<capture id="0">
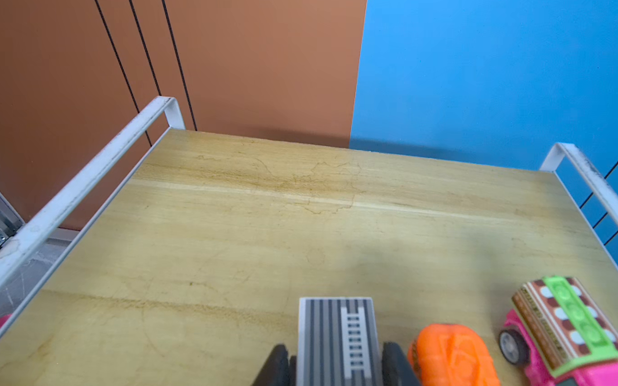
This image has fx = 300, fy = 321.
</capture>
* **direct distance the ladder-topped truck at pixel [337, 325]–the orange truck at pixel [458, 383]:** 0.04 m
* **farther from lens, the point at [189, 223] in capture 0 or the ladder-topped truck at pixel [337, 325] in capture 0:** The point at [189, 223] in capture 0
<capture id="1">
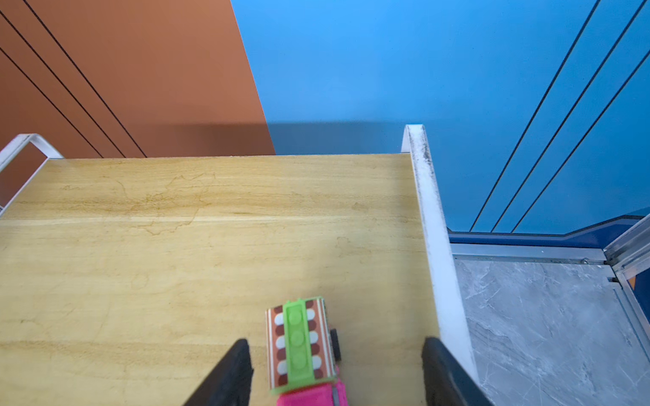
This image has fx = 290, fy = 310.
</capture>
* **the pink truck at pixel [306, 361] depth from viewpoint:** 0.11 m
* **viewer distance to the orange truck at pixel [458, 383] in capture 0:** 0.09 m
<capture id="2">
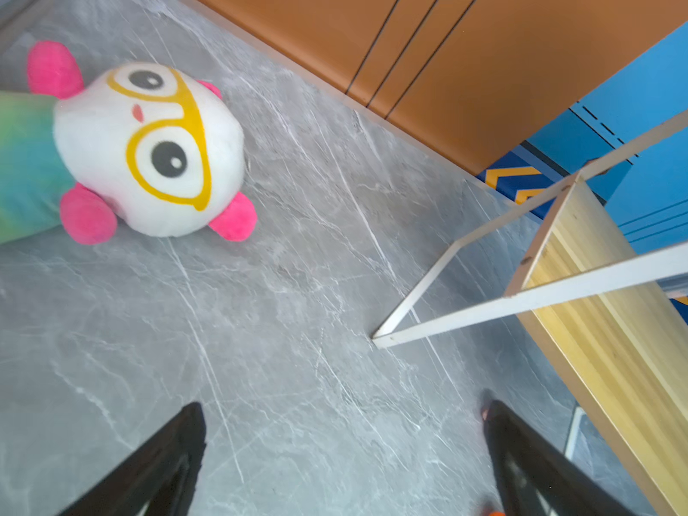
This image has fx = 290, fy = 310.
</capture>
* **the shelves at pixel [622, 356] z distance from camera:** 0.20 m
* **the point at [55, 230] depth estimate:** 0.21 m
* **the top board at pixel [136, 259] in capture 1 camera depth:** 0.18 m
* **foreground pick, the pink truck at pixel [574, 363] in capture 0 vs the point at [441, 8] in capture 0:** The pink truck at pixel [574, 363] in capture 0
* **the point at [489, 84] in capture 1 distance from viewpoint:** 0.30 m
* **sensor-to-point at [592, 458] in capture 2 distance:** 0.40 m
